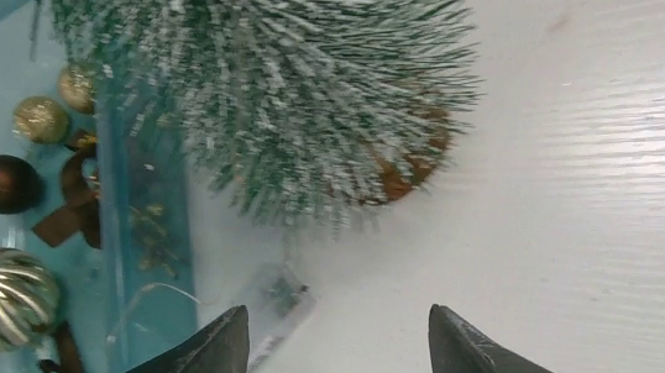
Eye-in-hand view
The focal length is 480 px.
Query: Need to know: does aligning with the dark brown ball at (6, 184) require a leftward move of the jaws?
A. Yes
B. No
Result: A
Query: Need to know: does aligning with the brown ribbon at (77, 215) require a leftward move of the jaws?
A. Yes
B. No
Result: A
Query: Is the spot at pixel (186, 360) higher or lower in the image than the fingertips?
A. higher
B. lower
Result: B
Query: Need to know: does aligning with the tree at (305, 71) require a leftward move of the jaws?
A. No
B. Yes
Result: B
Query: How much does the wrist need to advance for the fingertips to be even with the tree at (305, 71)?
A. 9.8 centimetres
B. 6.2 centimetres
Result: B
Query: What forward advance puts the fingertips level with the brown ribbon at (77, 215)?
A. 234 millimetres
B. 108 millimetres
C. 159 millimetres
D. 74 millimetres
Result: C
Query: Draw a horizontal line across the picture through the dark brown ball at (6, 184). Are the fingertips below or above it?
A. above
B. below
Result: B
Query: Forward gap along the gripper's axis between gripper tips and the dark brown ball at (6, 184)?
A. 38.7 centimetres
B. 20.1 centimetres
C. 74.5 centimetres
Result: B
